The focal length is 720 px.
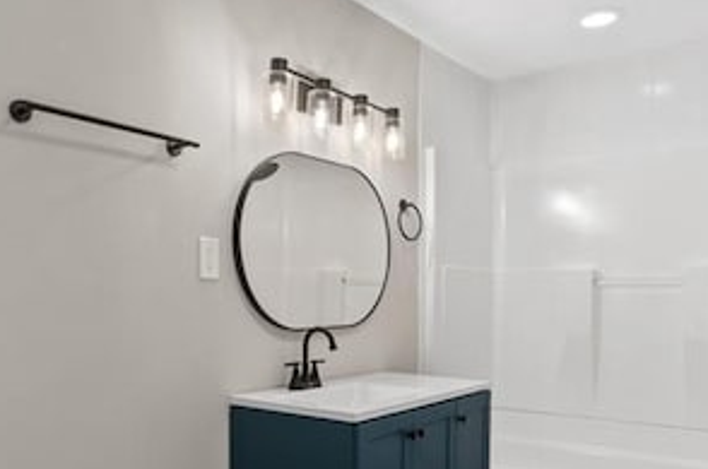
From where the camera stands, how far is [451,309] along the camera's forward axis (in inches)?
137

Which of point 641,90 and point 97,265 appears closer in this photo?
point 97,265

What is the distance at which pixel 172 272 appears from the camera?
2.00m

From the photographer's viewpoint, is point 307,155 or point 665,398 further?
point 665,398

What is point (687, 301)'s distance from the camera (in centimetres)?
340

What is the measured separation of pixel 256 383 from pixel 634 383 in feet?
6.75

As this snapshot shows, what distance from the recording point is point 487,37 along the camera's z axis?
3.30 m

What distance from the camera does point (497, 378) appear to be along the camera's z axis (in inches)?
150

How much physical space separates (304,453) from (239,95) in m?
1.12

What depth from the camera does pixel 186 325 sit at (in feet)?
6.64

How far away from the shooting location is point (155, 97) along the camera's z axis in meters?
1.99

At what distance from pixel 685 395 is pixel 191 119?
257cm

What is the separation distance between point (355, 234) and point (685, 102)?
177 cm

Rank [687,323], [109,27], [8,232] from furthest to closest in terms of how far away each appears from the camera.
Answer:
[687,323] → [109,27] → [8,232]

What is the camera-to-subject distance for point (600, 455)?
3489mm

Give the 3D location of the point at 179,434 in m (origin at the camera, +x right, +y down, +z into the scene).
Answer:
(-0.50, 0.57, 1.97)

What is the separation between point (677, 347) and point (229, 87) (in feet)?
7.86

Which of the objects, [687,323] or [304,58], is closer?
[304,58]

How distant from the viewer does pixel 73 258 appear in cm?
173

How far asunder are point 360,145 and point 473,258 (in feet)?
3.76

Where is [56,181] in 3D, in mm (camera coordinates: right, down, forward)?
(-723, -125, 1707)

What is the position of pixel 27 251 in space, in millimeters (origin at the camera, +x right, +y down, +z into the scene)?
(-763, 41, 1625)

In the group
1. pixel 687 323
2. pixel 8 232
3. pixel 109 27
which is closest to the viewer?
pixel 8 232
